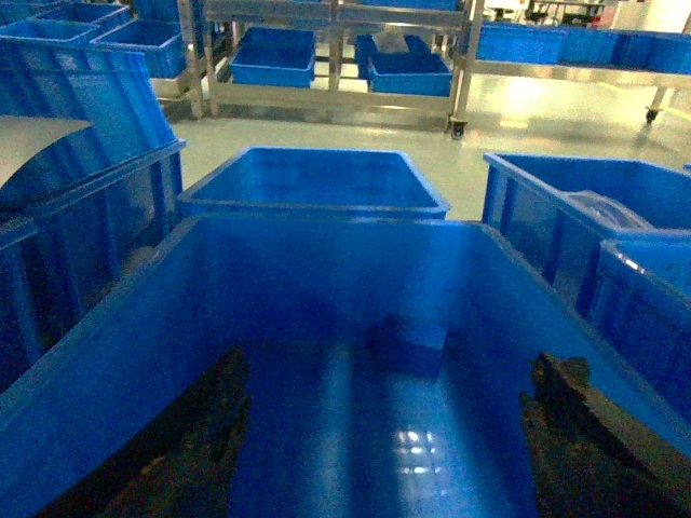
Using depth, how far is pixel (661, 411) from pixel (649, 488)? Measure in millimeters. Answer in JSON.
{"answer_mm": 200}
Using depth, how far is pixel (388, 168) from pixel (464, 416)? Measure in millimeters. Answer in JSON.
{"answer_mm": 574}
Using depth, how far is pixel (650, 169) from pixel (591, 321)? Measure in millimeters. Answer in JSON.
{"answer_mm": 591}
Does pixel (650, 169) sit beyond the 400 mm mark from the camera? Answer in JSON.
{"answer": true}
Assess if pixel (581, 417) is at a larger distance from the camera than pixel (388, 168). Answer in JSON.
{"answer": false}
